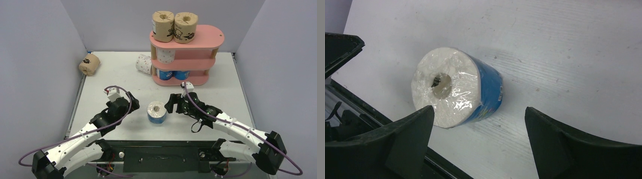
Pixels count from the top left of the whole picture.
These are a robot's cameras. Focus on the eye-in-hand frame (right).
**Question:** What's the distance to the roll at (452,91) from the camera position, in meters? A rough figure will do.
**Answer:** Maybe 0.20 meters.

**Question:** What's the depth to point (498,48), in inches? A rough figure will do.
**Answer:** Its depth is about 12 inches.

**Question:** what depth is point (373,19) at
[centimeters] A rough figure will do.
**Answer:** Approximately 46 centimeters.

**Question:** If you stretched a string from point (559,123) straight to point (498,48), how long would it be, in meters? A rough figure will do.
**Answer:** Around 0.21 meters.

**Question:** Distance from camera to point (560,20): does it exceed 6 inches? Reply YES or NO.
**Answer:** YES

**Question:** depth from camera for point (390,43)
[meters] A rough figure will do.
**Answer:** The depth is 0.42 meters.

